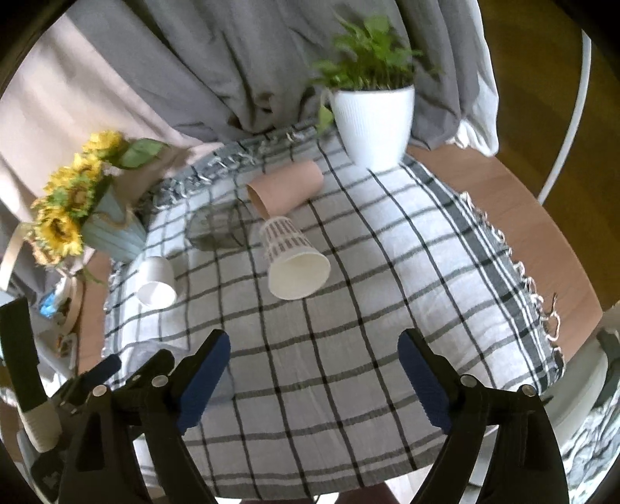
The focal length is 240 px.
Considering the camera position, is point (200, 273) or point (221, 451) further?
point (200, 273)

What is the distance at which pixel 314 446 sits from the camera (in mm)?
201

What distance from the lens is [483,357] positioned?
0.677 feet

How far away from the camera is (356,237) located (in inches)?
12.74

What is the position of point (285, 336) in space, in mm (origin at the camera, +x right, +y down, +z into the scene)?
(-33, 83, 274)

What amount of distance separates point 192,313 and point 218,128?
1.222 feet

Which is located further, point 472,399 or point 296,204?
point 296,204

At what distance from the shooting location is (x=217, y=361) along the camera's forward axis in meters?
0.091

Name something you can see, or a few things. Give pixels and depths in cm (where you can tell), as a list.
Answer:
- patterned cup (297,258): 25.1 cm
- dark glass cup (217,229)
- white cup (157,283): 29.3 cm
- pink cup (285,188): 32.6 cm

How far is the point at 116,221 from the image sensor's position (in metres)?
0.335

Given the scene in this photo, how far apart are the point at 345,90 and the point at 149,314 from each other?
1.521 ft

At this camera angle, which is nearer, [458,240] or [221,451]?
[221,451]

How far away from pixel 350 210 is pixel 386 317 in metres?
0.171

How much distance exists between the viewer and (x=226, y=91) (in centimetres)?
35.0

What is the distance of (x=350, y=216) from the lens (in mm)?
344

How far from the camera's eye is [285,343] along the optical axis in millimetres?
269

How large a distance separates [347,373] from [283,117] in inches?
18.55

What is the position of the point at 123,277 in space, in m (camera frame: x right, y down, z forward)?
(-0.414, 0.025, 0.398)
